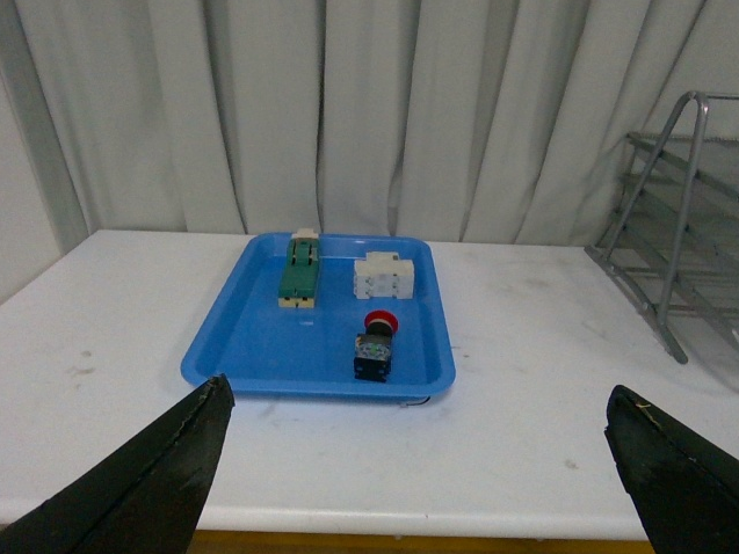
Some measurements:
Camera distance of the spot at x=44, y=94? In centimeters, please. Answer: 63.1
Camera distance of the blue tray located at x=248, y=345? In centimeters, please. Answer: 51.6
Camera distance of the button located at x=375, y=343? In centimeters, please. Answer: 47.5
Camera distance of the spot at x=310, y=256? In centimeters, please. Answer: 62.4
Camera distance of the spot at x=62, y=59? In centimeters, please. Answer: 60.5
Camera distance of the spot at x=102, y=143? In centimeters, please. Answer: 66.7
